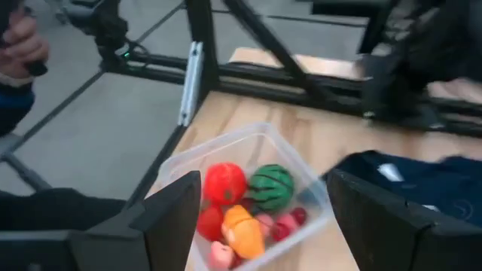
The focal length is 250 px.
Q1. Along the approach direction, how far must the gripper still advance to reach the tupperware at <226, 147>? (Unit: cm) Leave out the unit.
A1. 22.6

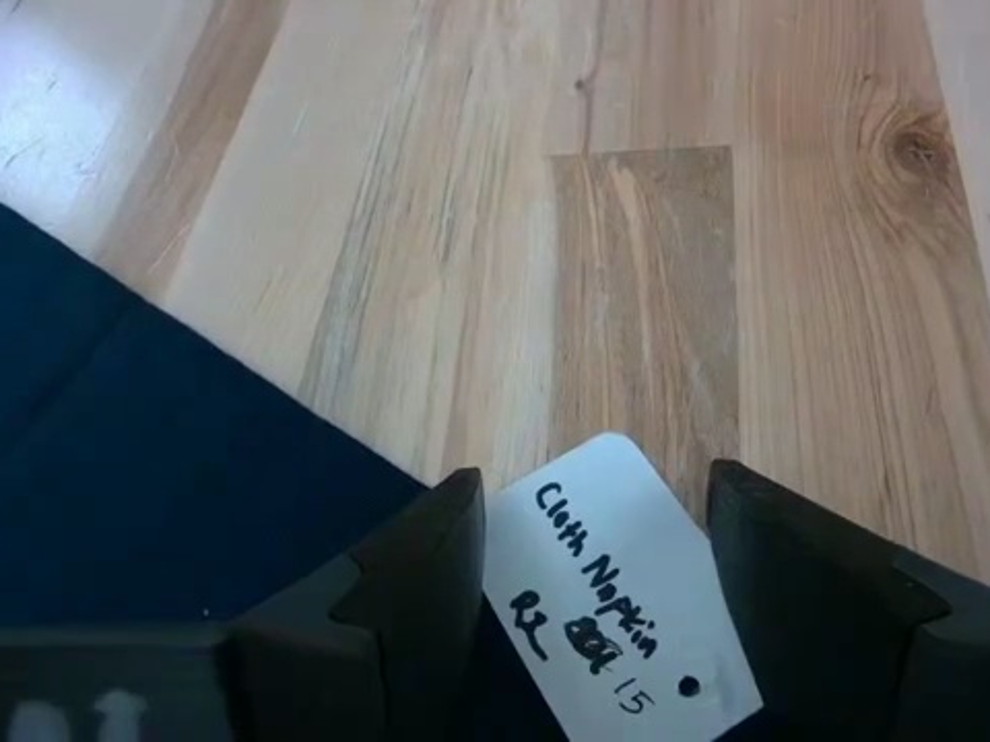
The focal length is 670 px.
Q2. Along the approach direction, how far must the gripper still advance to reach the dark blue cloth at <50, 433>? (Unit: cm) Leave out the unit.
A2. 3.7

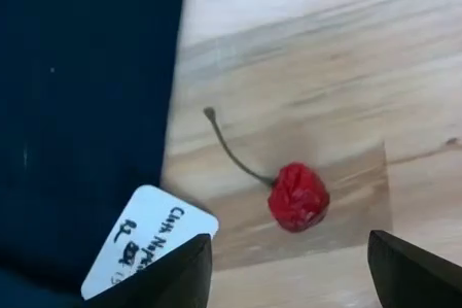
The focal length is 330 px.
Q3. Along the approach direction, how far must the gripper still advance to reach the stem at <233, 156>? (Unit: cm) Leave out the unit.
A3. 2.2

